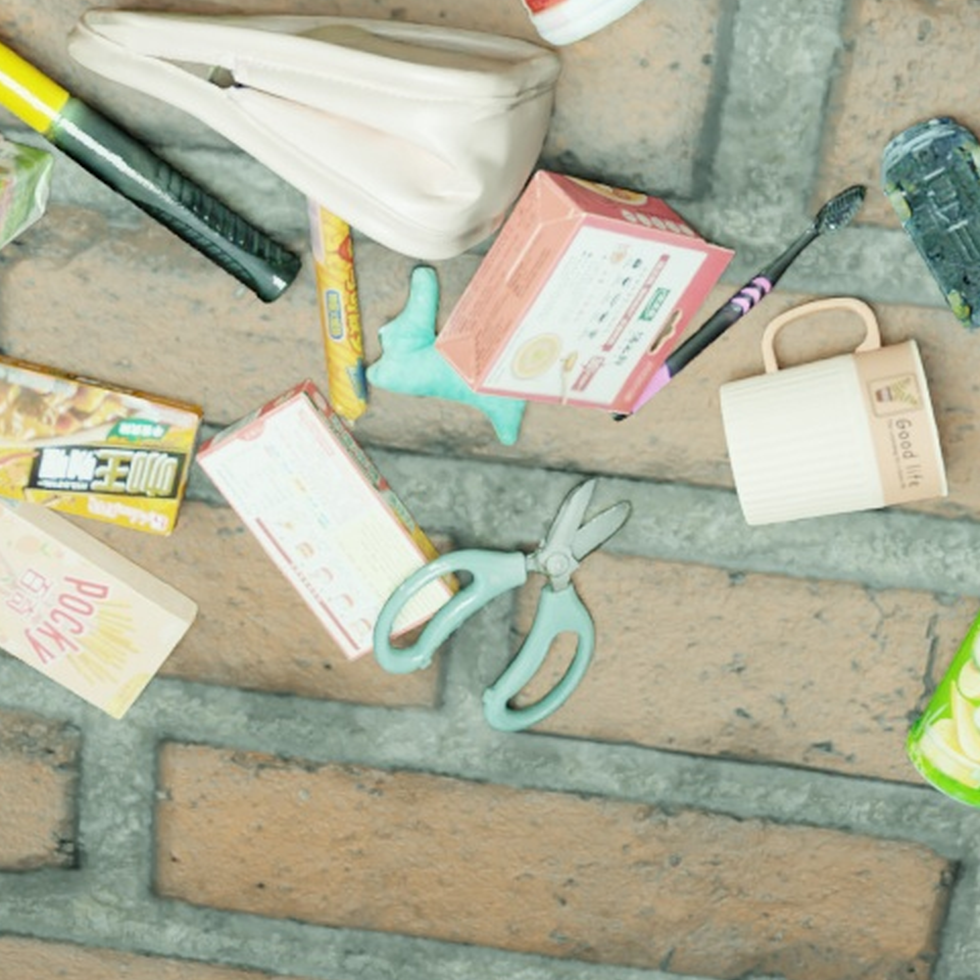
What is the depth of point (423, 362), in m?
1.020
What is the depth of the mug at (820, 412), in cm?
100.3
